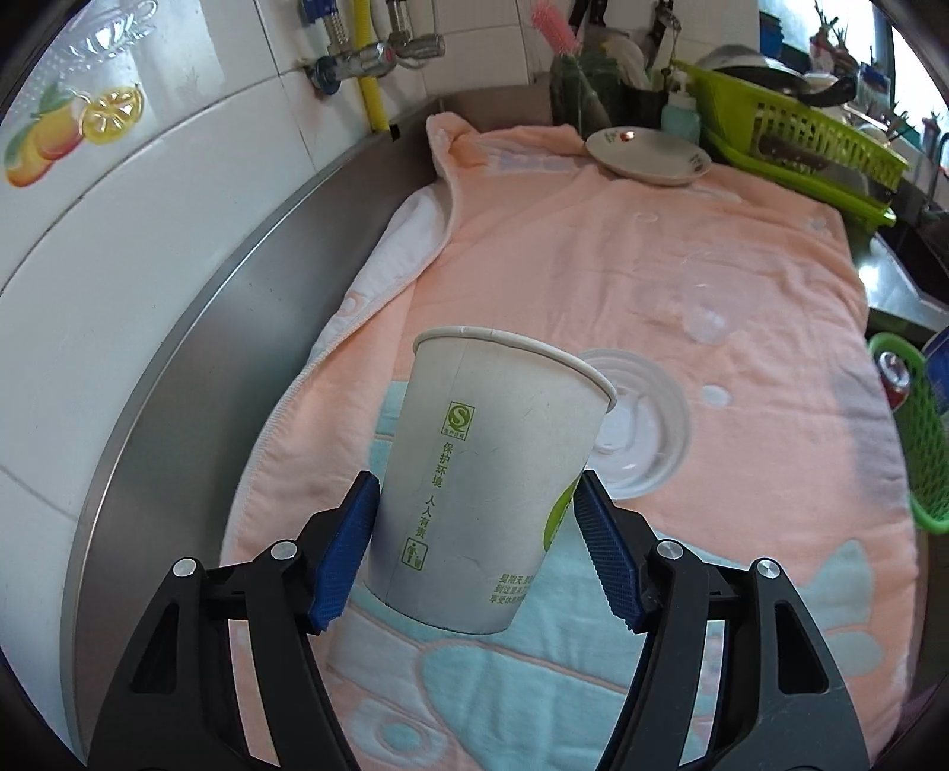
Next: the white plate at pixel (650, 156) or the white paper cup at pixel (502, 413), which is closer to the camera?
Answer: The white paper cup.
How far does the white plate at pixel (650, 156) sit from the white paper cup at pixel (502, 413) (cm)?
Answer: 53.1 centimetres.
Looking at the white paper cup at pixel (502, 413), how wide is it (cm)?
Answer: 5.4 centimetres.
